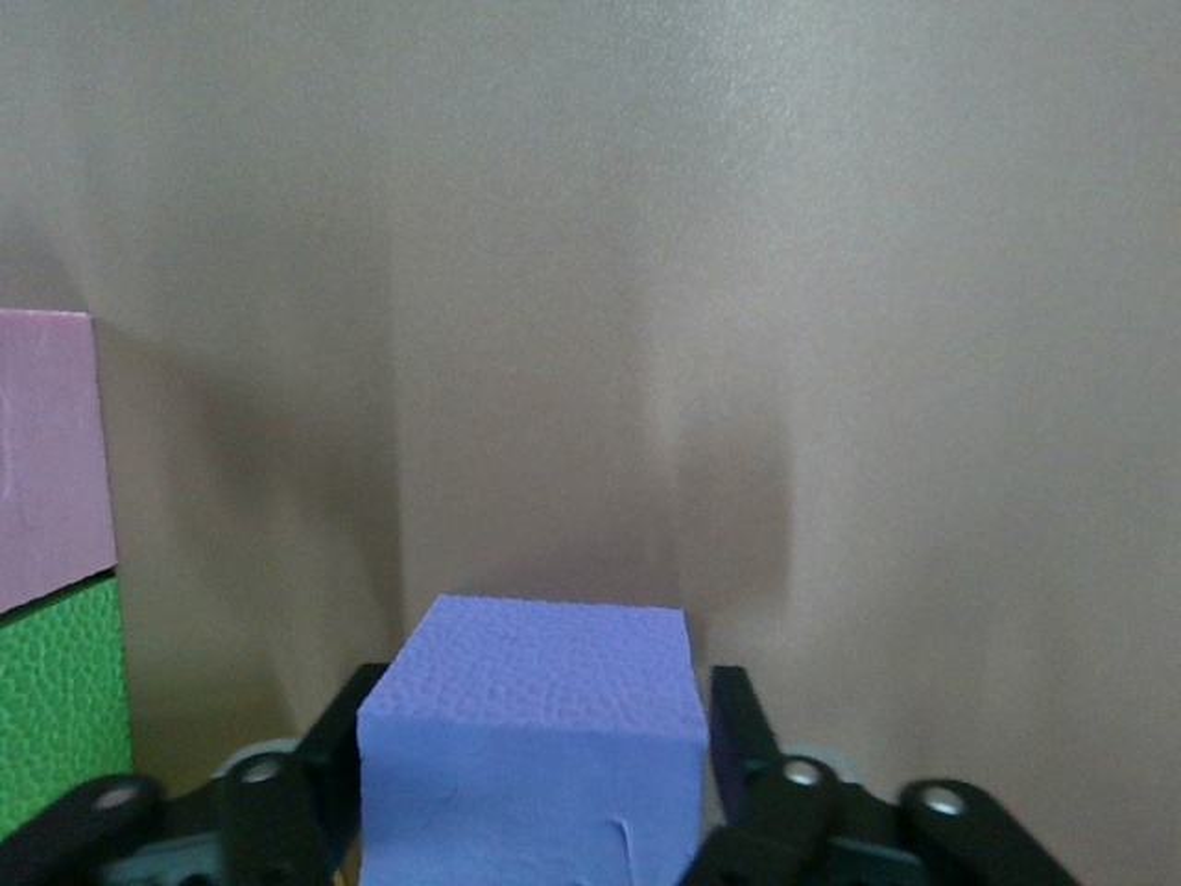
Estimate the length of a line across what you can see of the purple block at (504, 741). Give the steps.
True size ≈ 5.8 cm
Endpoints: (358, 741), (705, 741)
Apparent size = 705 − 358 = 347 px
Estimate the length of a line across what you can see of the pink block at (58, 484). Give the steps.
True size ≈ 6.2 cm
Endpoints: (58, 312), (58, 587)
Apparent size = 587 − 312 = 275 px
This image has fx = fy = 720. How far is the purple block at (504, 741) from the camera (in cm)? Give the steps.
Distance = focal length × true size ÷ apparent size = 720 × 5.8 ÷ 347 = 12.0 cm
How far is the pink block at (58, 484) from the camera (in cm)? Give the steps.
Distance = focal length × true size ÷ apparent size = 720 × 6.2 ÷ 275 = 16.2 cm
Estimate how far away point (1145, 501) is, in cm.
16.8
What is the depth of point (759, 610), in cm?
17.4
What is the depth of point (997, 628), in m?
0.173
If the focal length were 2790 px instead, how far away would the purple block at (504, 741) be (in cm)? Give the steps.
Distance = focal length × true size ÷ apparent size = 2790 × 5.8 ÷ 347 = 46.6 cm
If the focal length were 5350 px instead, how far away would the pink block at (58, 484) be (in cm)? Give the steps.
Distance = focal length × true size ÷ apparent size = 5350 × 6.2 ÷ 275 = 120.6 cm
